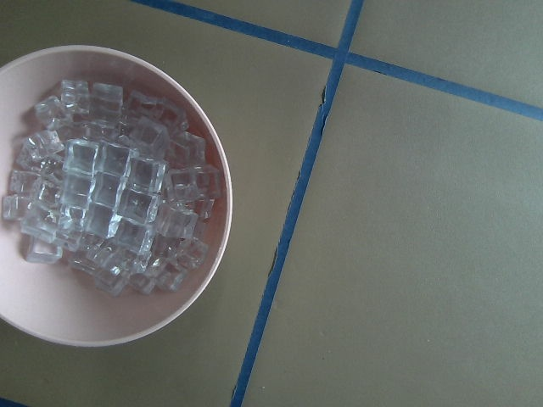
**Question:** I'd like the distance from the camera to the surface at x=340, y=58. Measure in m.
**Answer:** 0.342 m

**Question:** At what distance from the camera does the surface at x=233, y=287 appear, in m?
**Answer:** 0.361 m

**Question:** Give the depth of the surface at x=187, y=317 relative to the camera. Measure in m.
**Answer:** 0.365 m

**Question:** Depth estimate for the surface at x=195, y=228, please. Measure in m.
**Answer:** 0.306 m

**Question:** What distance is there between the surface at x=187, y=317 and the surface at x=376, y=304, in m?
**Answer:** 0.174 m

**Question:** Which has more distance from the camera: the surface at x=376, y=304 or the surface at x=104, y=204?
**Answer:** the surface at x=376, y=304

